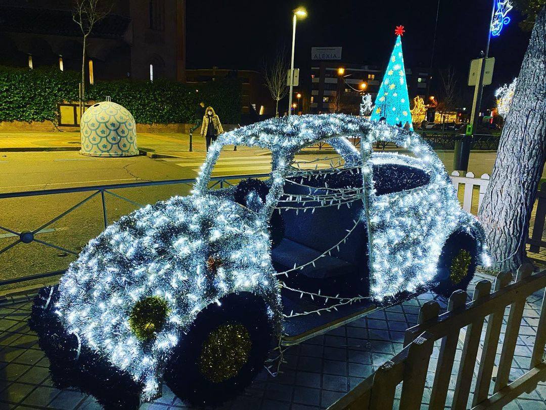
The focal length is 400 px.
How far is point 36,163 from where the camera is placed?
12273 mm

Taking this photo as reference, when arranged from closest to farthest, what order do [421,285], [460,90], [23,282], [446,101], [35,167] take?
[421,285]
[23,282]
[35,167]
[446,101]
[460,90]

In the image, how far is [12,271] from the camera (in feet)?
16.1

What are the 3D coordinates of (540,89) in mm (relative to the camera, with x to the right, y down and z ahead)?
(3210, -1385, 4816)

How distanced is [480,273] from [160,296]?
14.7ft

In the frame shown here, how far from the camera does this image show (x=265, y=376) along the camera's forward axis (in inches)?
124

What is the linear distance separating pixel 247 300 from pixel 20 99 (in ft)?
69.3

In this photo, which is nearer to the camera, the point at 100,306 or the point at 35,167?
the point at 100,306

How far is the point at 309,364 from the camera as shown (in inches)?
130

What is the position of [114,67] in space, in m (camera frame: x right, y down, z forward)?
(-10.74, -9.27, 27.12)

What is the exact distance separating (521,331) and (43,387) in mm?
4164

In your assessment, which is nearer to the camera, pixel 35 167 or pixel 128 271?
pixel 128 271

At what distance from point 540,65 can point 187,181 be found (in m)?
4.60

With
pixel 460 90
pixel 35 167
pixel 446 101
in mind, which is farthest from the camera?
pixel 460 90

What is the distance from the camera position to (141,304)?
2.48 m

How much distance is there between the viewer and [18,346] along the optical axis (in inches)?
135

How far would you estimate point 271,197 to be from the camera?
3.09 meters

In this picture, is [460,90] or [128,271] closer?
[128,271]

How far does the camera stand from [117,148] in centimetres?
1421

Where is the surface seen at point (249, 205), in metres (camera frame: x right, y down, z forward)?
(-0.25, 0.01, 4.33)

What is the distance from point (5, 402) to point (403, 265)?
10.7 feet

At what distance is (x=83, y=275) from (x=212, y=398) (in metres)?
1.22

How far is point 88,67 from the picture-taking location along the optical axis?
25.3 m
